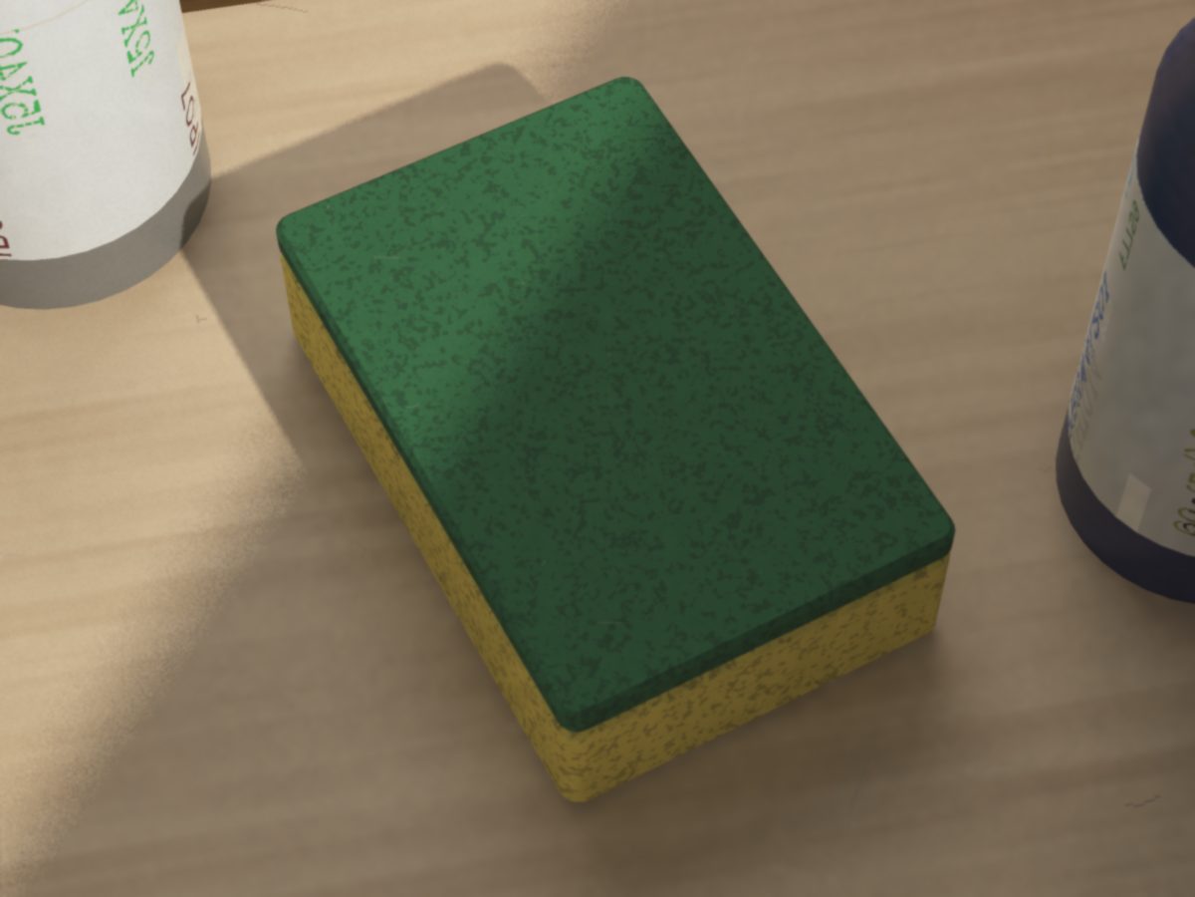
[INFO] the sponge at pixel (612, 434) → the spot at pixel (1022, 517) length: 7.7 centimetres.
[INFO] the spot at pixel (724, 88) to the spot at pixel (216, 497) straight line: 12.9 centimetres.
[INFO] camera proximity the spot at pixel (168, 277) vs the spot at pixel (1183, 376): The spot at pixel (1183, 376).
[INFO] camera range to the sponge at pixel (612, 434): 42.6 centimetres.
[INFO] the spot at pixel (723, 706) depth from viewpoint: 42.1 centimetres.
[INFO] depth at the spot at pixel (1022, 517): 45.4 centimetres.
